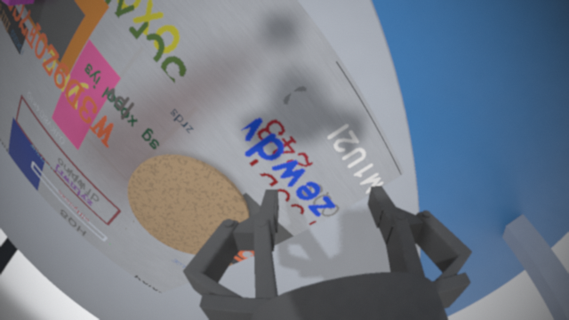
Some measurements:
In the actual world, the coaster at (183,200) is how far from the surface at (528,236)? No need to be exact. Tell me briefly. 265cm
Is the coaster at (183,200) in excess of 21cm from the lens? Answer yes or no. no
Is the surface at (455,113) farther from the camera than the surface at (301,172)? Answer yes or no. yes
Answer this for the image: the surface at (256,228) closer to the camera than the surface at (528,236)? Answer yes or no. yes
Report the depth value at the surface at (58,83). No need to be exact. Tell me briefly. About 12cm.
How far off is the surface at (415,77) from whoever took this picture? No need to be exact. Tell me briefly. About 91cm from the camera.
